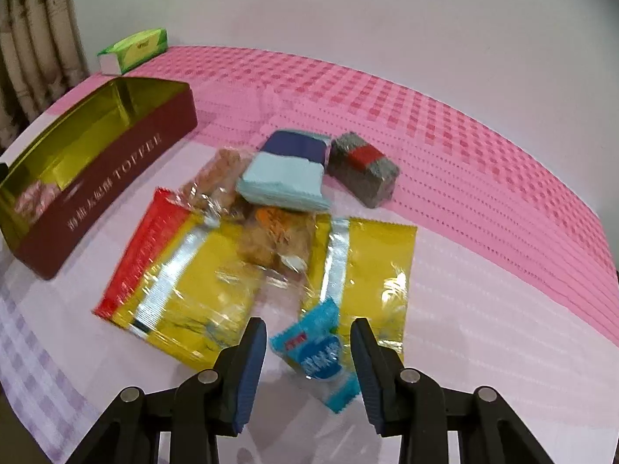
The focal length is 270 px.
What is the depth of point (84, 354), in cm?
13.1
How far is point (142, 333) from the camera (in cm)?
12.3
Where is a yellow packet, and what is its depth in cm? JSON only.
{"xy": [370, 266], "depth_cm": 16.4}
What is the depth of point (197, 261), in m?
0.149
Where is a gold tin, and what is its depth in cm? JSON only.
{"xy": [104, 104], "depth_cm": 24.8}
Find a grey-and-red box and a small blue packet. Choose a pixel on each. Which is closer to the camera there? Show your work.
Grey-and-red box: at (363, 167), depth ≈ 19.4 cm
Small blue packet: at (318, 353), depth ≈ 12.9 cm
Depths: 12.9 < 19.4
Answer: small blue packet
